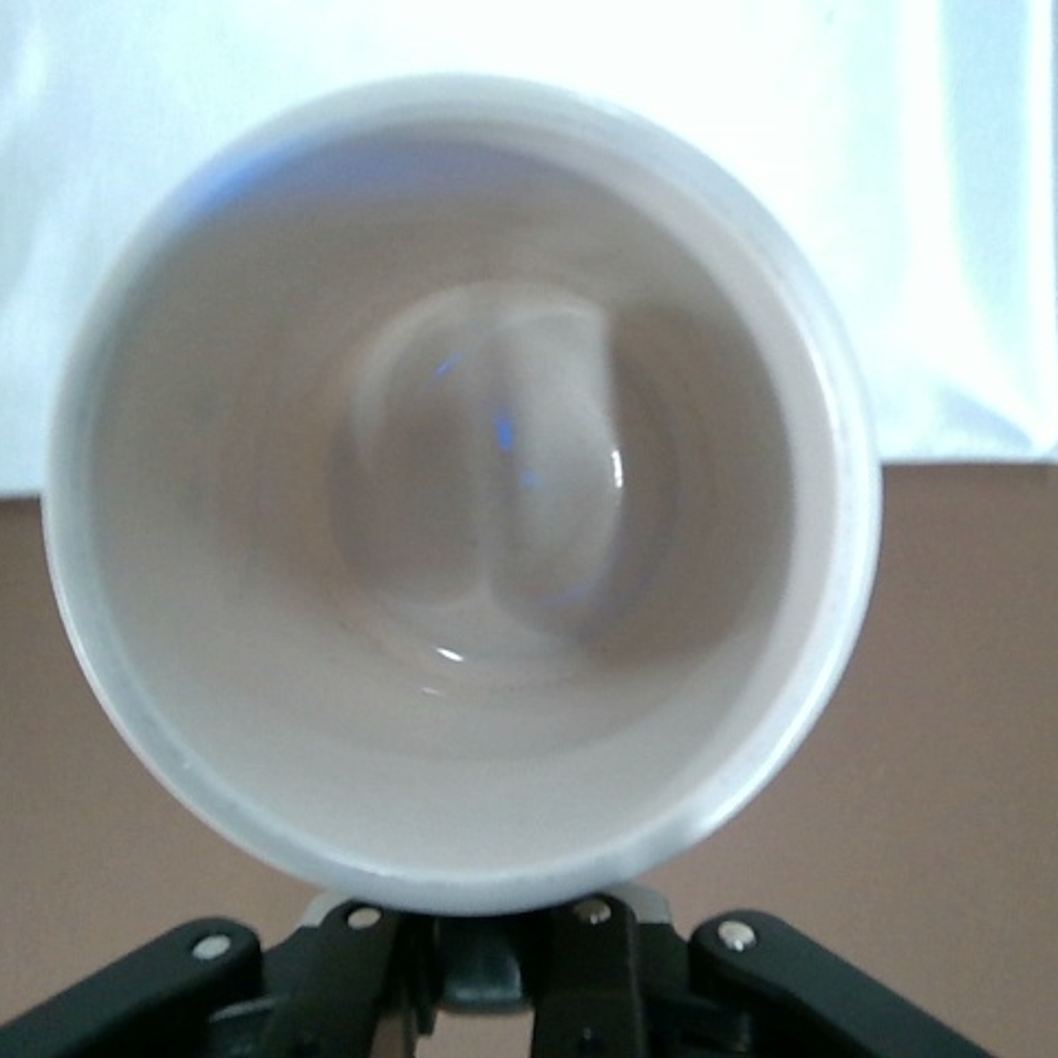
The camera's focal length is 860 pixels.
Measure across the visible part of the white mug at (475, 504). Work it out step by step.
True size ≈ 13.3 cm
Opposite edges: (140, 236), (787, 754)
Size in the image = √((787 − 140)² + (754 − 236)²) = 829 px
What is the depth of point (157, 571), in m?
0.113
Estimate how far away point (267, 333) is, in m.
0.133
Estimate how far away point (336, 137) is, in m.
0.103
